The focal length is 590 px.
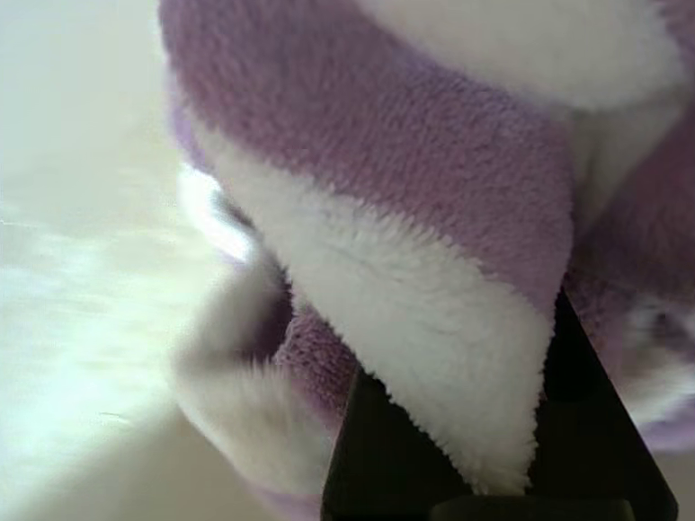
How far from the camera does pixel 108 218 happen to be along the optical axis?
0.633 ft

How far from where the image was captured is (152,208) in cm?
19.1

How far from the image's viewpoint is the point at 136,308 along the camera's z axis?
0.20m

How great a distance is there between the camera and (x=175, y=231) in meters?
0.19

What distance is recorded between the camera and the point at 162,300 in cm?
20.0

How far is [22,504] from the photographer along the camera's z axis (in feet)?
0.70

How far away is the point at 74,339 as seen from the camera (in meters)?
0.20
